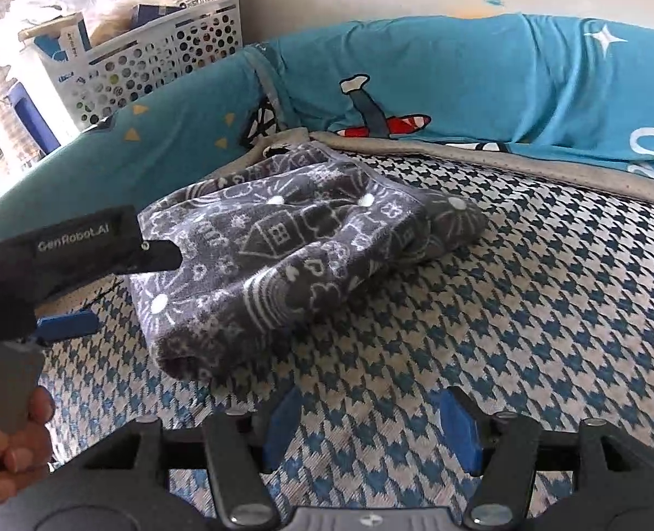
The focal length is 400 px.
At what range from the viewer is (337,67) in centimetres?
54.7

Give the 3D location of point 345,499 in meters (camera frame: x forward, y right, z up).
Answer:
(0.206, 0.008, -0.133)

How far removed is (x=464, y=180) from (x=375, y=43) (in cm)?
23.9

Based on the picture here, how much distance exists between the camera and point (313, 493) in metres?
0.213

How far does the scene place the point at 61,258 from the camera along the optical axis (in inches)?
5.93

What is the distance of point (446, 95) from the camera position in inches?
18.37

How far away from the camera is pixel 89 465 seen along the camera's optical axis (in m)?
0.064

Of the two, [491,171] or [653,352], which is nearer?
[653,352]

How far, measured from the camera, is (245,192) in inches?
14.96

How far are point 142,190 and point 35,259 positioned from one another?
1.292ft

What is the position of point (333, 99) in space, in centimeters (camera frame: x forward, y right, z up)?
(57.4, 0.6, 24.8)

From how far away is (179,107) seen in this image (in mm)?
521

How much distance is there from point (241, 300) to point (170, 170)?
0.346 metres

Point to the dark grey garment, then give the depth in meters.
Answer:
(290, 268), 0.289 meters

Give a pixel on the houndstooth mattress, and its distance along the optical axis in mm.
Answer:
(559,312), 265 mm

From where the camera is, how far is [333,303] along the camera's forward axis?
0.947ft

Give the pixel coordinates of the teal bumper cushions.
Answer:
(559, 81)

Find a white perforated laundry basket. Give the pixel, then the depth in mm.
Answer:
(159, 54), 553 mm

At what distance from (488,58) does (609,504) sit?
1.589 feet

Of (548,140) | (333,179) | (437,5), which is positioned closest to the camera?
(333,179)

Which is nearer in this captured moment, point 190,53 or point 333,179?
point 333,179
